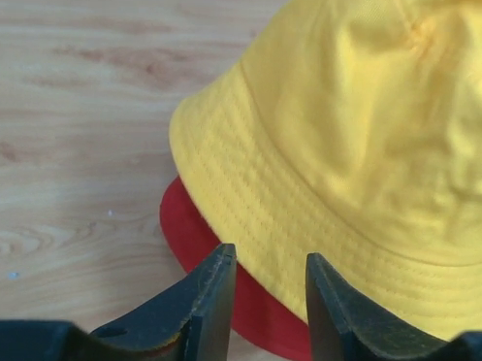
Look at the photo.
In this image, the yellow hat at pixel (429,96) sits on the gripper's right.
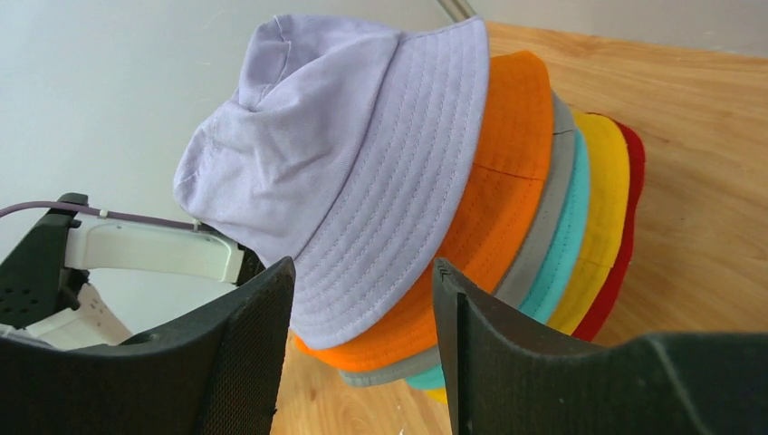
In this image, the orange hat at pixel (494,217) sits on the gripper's right.
